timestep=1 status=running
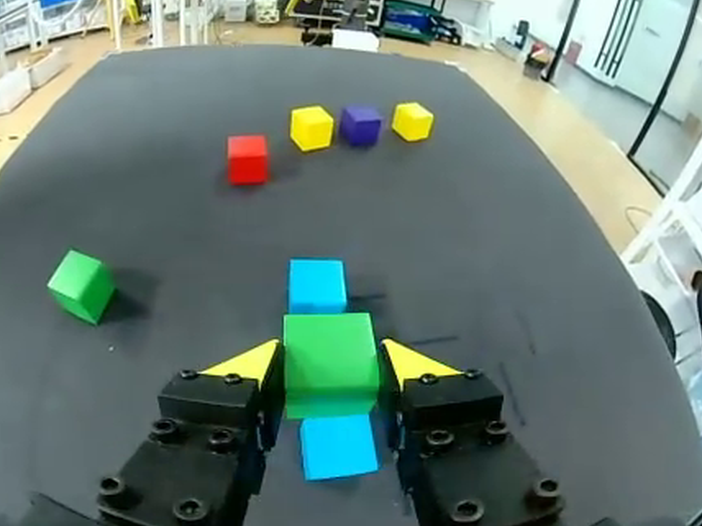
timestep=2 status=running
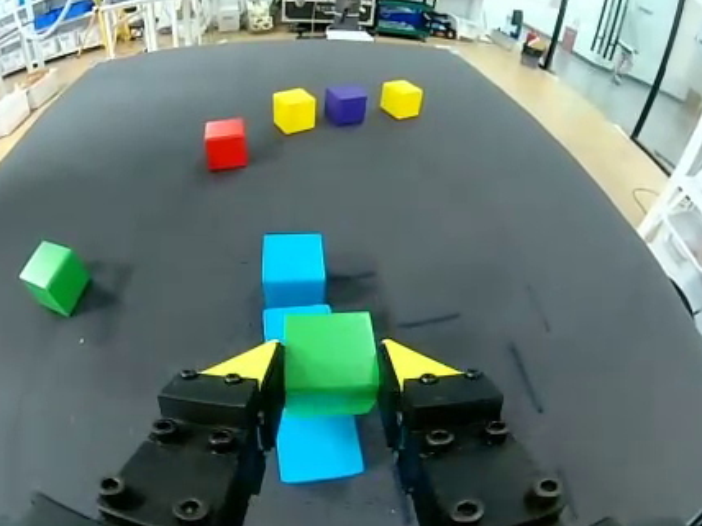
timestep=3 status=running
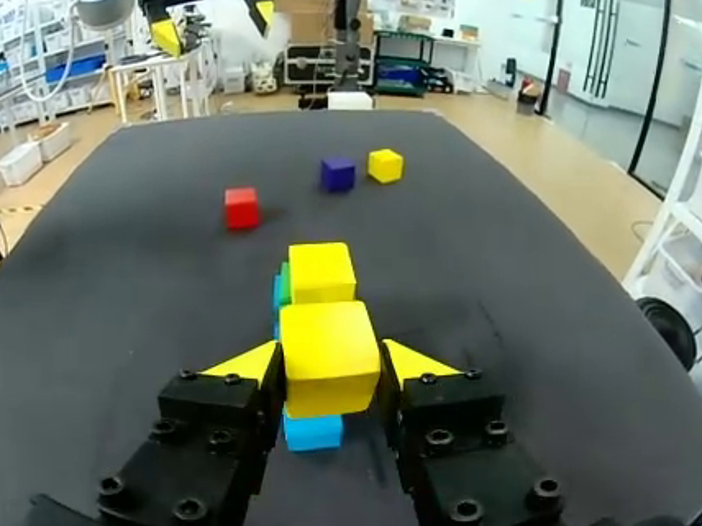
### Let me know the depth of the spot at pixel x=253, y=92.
349.7 centimeters.

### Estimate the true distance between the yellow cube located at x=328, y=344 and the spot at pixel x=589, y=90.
440.3 centimeters.

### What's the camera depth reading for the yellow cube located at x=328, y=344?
10.6 centimeters.

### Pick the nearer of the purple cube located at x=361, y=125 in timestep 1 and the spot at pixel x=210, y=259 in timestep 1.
The spot at pixel x=210, y=259 in timestep 1.

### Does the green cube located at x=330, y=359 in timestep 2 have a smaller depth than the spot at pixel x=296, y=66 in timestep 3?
Yes.

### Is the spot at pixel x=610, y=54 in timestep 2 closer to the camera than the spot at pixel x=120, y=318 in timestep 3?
No.

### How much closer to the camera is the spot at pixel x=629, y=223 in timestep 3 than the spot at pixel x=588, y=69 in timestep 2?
93.0 centimeters.

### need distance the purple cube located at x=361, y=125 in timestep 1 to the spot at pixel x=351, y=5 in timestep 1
231.5 centimeters.

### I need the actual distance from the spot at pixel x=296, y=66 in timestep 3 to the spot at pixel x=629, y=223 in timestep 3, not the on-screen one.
344.7 centimeters.

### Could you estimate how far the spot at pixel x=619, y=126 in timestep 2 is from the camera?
257.7 centimeters.

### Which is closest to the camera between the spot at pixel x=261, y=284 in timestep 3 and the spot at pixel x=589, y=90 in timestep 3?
The spot at pixel x=261, y=284 in timestep 3.

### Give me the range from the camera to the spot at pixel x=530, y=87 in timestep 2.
273.3 centimeters.

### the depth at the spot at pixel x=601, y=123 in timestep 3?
288.5 centimeters.

